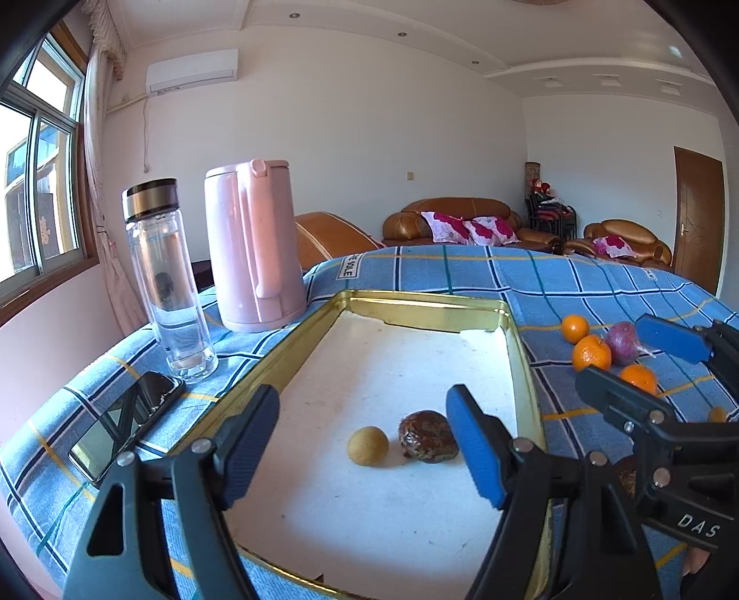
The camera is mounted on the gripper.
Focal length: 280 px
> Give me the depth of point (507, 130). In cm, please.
311.7 cm
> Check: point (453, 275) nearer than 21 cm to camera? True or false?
false
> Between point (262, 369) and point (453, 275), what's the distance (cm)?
31.4 cm
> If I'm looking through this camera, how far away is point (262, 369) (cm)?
20.7 cm
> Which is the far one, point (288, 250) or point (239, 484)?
point (288, 250)
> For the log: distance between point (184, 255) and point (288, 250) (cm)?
14.9 cm
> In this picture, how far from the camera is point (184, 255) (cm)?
24.7 cm
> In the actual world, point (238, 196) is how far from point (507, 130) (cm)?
449.4 cm
